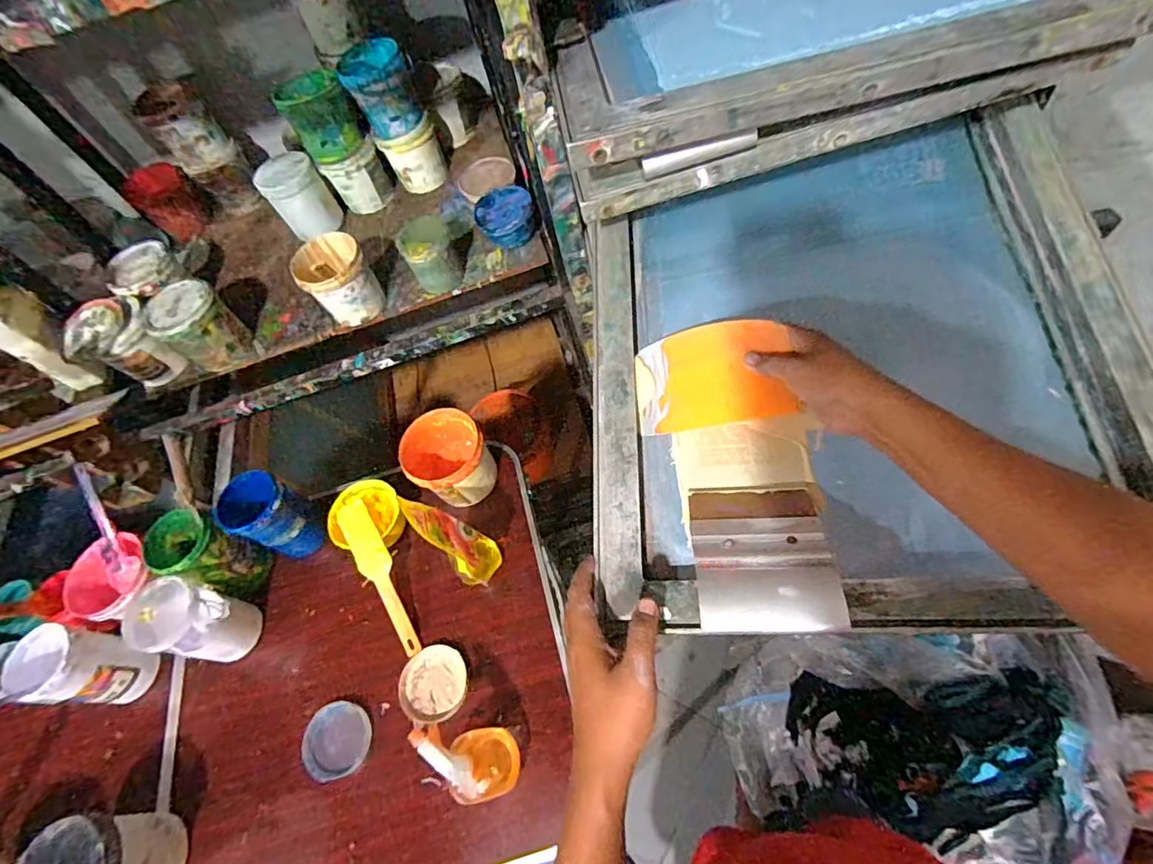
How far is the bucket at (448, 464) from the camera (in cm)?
86.6
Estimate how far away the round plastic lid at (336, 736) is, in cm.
74.8
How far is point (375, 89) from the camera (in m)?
0.99
